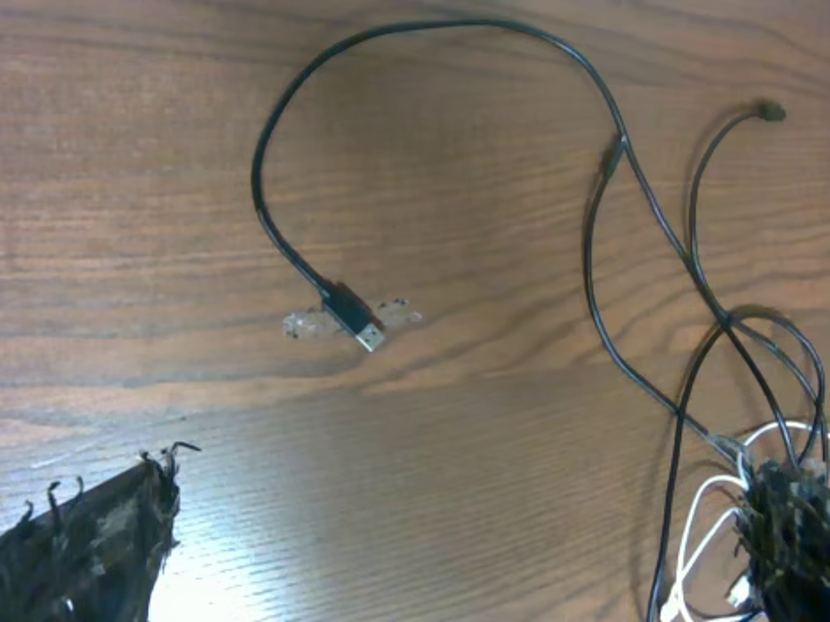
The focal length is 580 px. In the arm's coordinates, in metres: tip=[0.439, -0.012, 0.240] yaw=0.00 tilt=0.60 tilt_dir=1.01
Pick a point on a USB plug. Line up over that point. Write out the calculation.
USB plug: pixel (343, 303)
Where the gripper would land: (299, 403)
Error right in the image ≈ 0.022 m
Error up in the image ≈ 0.058 m
Image right, in the arm's axes = (cos(yaw), sin(yaw)) = (cos(0.00), sin(0.00)) = (1.000, 0.000)
Image up, in the arm's axes = (-sin(yaw), cos(yaw)) = (0.000, 1.000)
Move = error right · image right + error up · image up = 0.022 · (1.000, 0.000) + 0.058 · (0.000, 1.000) = (0.022, 0.058) m
Goal = tip + move = (0.439, -0.012) + (0.022, 0.058) = (0.461, 0.046) m
Length of the move = √(0.022² + 0.058²) = 0.062 m
Lined up to begin with (within 0.02 m)? 0.062 ≥ 0.02, so no
